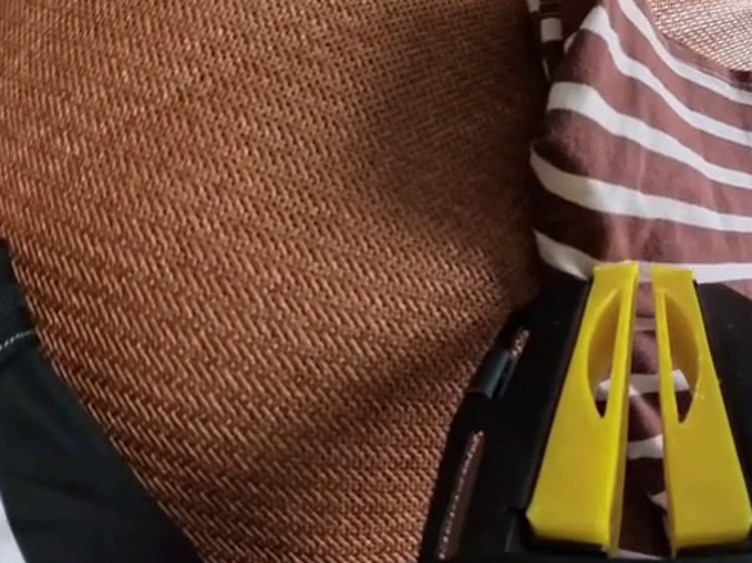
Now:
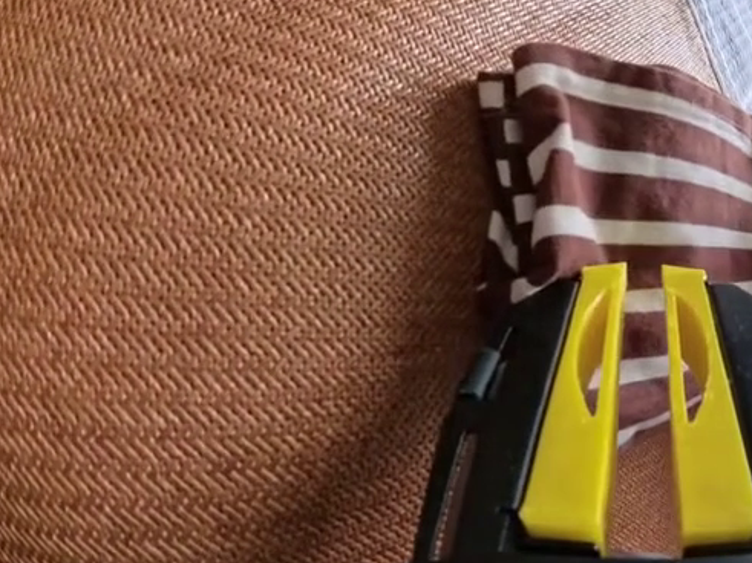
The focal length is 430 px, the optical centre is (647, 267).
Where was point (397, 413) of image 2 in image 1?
[476, 330]
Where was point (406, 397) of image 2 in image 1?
[487, 318]
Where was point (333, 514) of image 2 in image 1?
[397, 398]
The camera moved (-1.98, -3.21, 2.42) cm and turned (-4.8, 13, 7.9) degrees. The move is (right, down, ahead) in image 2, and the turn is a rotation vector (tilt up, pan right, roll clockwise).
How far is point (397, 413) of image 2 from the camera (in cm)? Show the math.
In image 1: (476, 330)
Lens distortion: too large to triangulate
Depth by eye ≈ 15.8 cm
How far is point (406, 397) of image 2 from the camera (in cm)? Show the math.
In image 1: (487, 318)
Lens distortion: too large to triangulate
Depth by eye ≈ 16.3 cm
